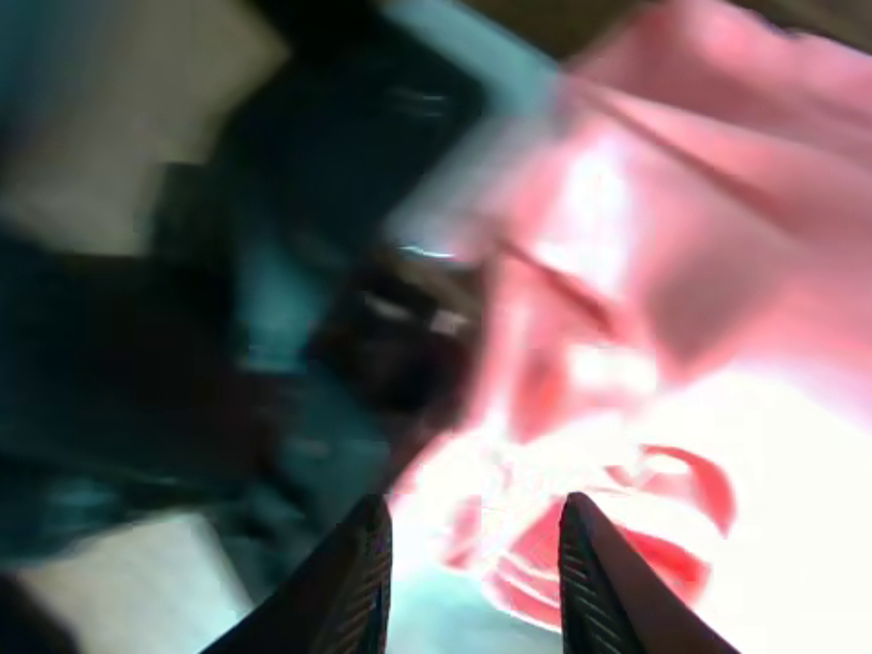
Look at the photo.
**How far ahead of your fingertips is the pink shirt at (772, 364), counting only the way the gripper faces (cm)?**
10.4

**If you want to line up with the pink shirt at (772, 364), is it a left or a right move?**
right

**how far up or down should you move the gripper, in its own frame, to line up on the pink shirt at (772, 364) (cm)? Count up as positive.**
-2.3

